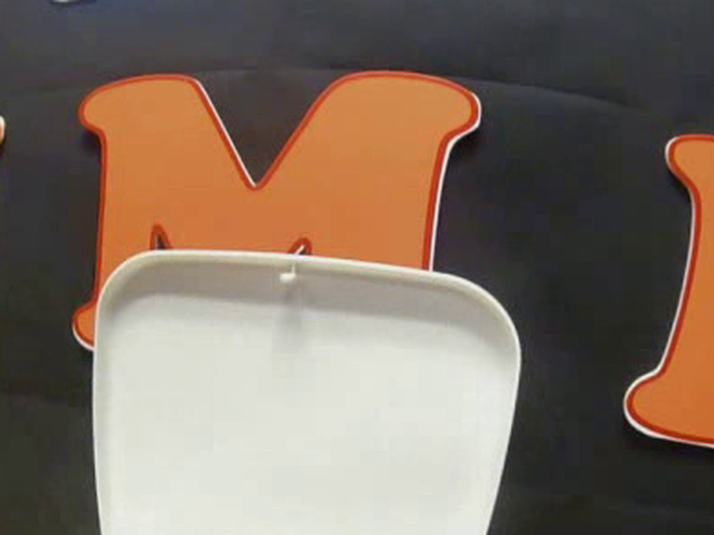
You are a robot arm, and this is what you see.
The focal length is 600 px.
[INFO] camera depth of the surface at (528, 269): 42.2 centimeters
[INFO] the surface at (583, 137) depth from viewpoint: 41.9 centimeters
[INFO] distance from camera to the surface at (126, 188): 47.7 centimeters
